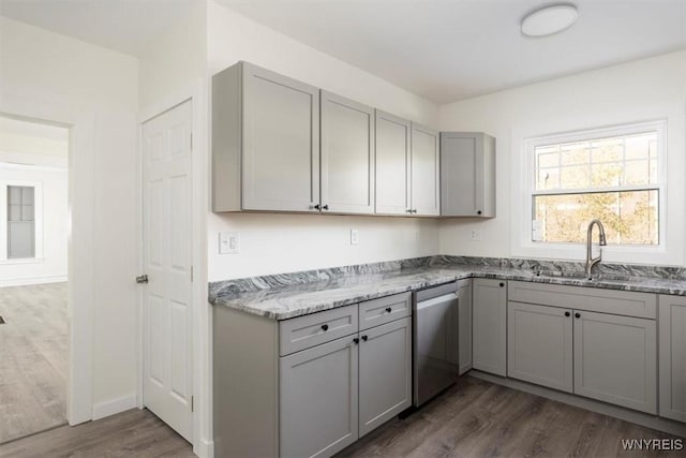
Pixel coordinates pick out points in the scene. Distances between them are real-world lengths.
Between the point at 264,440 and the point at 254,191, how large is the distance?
1.22 metres

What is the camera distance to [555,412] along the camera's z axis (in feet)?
8.79

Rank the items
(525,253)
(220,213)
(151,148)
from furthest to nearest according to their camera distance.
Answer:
(525,253) > (151,148) > (220,213)

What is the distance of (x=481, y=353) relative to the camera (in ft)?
10.6

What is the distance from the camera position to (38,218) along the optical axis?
7.85m

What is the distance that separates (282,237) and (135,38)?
1.63m

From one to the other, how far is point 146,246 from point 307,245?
115cm

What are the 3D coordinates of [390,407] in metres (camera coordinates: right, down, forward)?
(0.30, 1.12, 2.37)

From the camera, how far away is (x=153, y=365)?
8.54 feet

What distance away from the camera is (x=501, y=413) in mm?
2652

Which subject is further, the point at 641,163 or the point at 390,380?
the point at 641,163

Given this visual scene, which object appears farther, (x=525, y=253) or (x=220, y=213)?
(x=525, y=253)

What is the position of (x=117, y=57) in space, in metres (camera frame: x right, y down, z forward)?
(-1.61, -1.22, 2.69)

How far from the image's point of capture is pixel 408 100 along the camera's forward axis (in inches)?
143

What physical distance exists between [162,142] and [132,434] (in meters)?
1.88

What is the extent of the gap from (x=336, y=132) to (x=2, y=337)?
178 inches

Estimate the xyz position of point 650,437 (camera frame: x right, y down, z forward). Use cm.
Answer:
(193, 130, 237)

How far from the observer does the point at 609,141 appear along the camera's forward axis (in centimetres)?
314

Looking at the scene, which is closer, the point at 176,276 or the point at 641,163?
the point at 176,276

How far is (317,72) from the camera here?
9.05ft

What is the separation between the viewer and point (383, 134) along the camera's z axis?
2.85 m

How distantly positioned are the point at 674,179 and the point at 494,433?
7.37ft

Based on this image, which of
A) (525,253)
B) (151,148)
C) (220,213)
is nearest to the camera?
(220,213)
